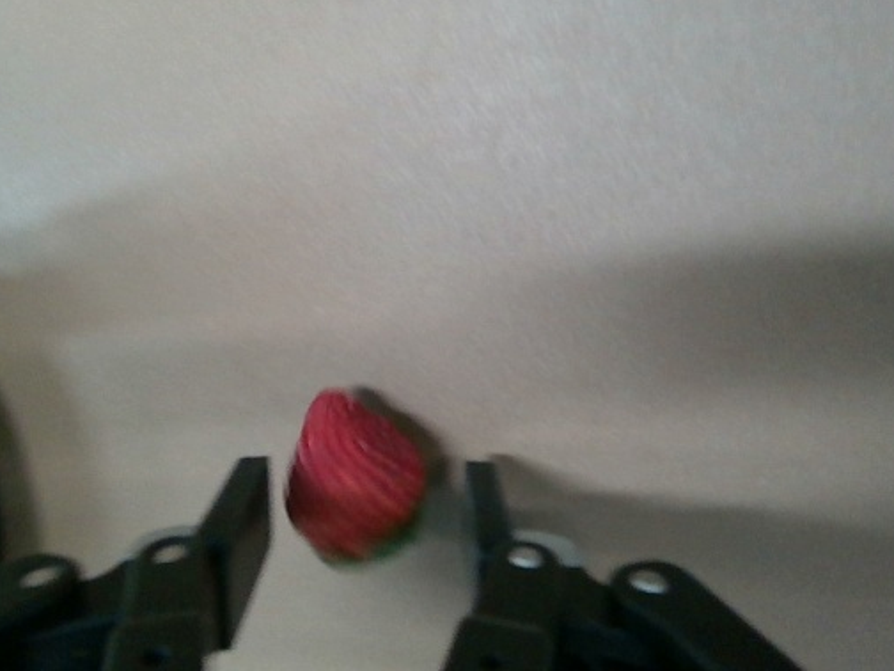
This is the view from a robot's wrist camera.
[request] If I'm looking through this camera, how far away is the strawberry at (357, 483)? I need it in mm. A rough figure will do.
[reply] It's about 148 mm away.
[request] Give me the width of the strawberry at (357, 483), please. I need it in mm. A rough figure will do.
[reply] It measures about 30 mm.
